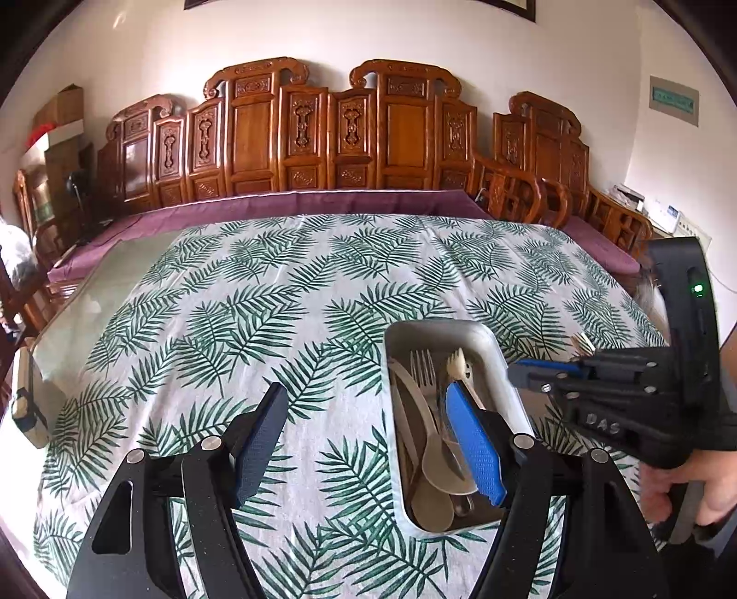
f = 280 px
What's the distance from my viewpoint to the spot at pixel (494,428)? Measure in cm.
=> ~8.8 cm.
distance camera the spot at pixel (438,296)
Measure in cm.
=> ~42.1 cm.
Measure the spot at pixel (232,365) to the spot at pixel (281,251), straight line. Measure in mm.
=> ~269 mm.
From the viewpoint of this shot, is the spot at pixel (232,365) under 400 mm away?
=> Yep.
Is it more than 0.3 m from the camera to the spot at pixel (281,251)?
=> Yep.
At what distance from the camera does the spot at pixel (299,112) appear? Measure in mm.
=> ~1002 mm.
